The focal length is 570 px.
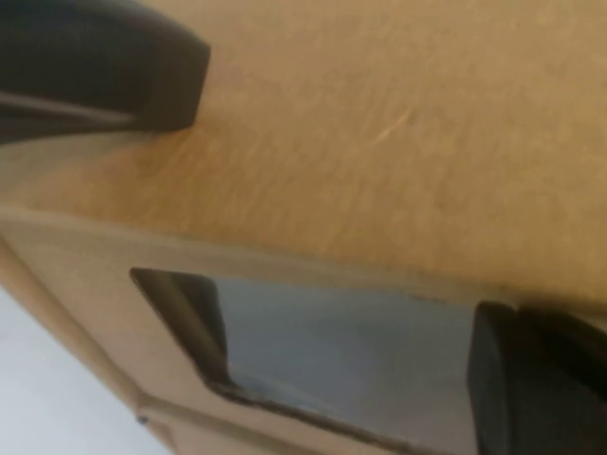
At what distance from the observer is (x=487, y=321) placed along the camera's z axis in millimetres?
101

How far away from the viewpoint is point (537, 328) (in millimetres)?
94

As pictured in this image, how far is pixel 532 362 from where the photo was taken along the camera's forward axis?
7.7 cm

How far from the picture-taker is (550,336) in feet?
0.296

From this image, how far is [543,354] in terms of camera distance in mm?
81

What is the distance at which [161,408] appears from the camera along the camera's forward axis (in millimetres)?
228

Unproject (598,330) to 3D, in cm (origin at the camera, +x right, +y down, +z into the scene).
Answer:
(4.8, 1.5, 9.2)

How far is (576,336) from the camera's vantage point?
3.59 inches

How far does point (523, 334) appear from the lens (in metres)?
0.089

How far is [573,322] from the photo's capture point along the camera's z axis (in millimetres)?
96
